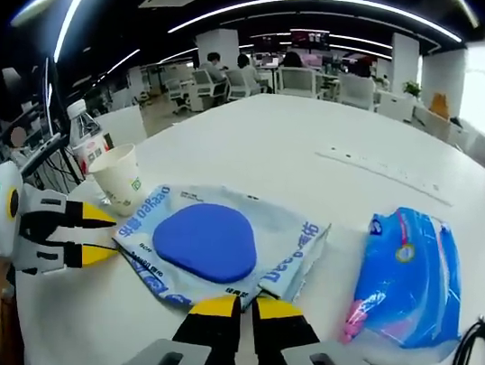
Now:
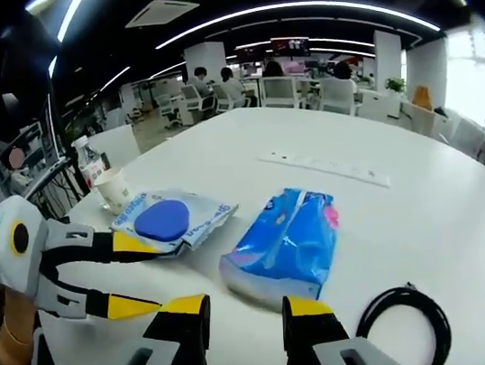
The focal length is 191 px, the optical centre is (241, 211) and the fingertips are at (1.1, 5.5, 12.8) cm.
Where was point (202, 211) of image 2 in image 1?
[275, 228]
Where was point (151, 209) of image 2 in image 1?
[182, 214]
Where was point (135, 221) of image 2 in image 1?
[154, 234]
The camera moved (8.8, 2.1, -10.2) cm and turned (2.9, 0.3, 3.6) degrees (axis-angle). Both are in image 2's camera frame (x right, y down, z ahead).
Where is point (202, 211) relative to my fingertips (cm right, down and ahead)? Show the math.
In image 1: (275, 228)
Lens distortion: small
With the camera's turn undone = (275, 228) rotated by (-2.9, -0.3, -3.6) degrees = (275, 236)
Shift in x = 275 − 202 = 73 px
Pixels from centre = 275 − 241 = 34 px
Depth = (focal length × move right − pixels from centre × move ahead) ÷ shift = (191 × 8.8 − 34 × (-10.2)) ÷ 73 = (1680.8 − (-346.8)) ÷ 73 = 2027.6 ÷ 73 = 27.8 cm
Right of the camera = (x − centre x) × depth ÷ focal length = (202 − 241) × 27.8 ÷ 191 = -5.7 cm
Down from the camera = (y − centre y) × depth ÷ focal length = (211 − 211) × 27.8 ÷ 191 = 0.0 cm
From the fingertips = (right, down, depth) − fingertips = (-5.7, 0.0, 27.8) − (1.1, 5.5, 12.8) = (-6.8, -5.5, 15.0) cm
If I closed now, would that point be between the fingertips? no
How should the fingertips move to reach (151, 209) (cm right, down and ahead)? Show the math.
In image 1: (182, 214)
Lens distortion: too large to triangulate
Depth ≈ 30.0 cm
Right of the camera ≈ -15.3 cm
Down from the camera ≈ -0.4 cm
From the fingertips = (right, down, depth) − fingertips = (-15.3, -0.4, 30.0) − (1.1, 5.5, 12.8) = (-16.4, -5.9, 17.2) cm
If I closed now, would that point be between the fingertips? no
